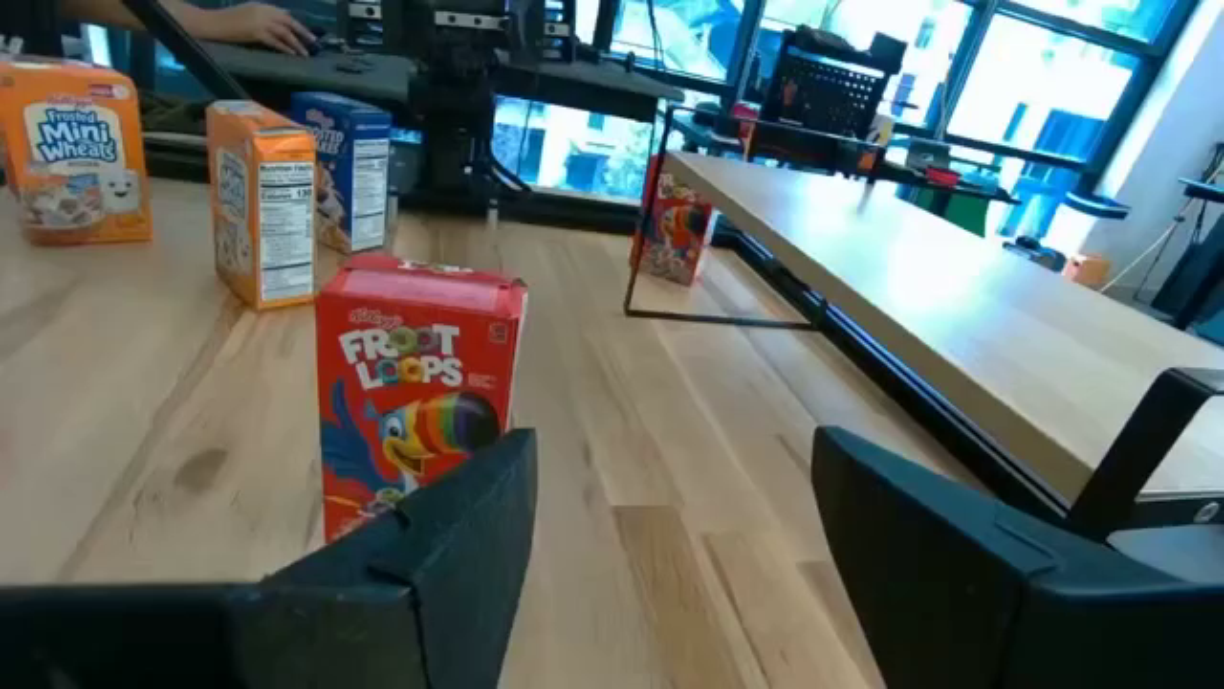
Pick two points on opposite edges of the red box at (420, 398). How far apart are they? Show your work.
Real span: about 7.2 cm
Endpoints: (320, 398), (509, 398)
Span in the image = 509 - 320 = 189 px
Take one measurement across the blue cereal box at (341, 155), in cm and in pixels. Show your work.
Real span: about 12.7 cm
Endpoints: (341, 96), (341, 249)
Span in the image = 249 - 96 = 153 px
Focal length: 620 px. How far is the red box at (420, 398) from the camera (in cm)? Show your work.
Distance = focal length * real span / span in the image = 620 * 7.2 / 189 = 23.6 cm
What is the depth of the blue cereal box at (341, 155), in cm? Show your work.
Distance = focal length * real span / span in the image = 620 * 12.7 / 153 = 51.5 cm
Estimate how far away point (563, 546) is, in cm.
30.0
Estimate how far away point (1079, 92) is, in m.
3.831
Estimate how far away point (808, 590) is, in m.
0.307
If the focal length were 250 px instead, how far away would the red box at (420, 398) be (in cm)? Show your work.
Distance = focal length * real span / span in the image = 250 * 7.2 / 189 = 9.5 cm
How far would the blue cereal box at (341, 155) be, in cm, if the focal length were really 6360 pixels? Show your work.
Distance = focal length * real span / span in the image = 6360 * 12.7 / 153 = 527.9 cm
